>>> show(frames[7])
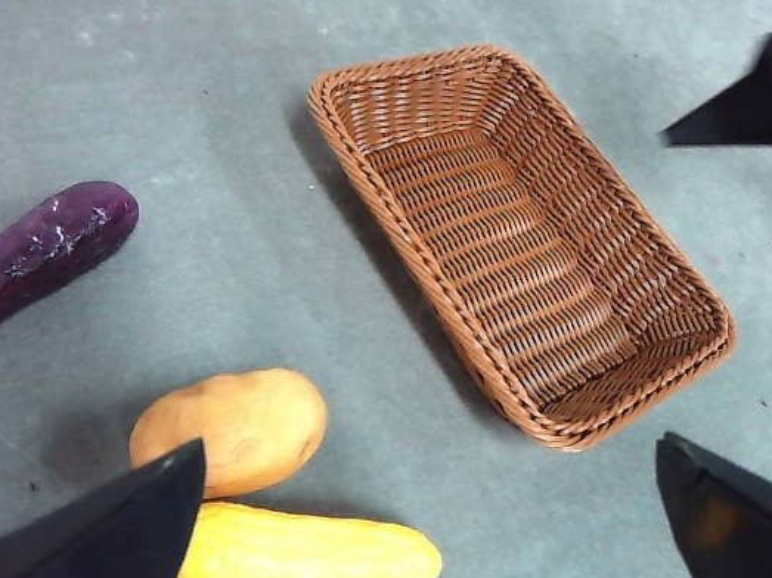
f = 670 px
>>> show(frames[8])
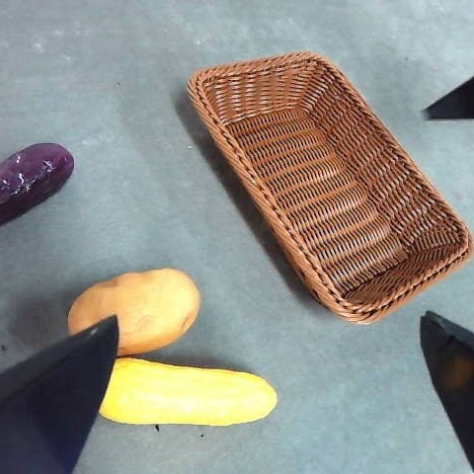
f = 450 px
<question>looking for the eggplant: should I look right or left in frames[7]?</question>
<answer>left</answer>
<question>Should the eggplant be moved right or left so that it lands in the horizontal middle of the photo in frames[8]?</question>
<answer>right</answer>
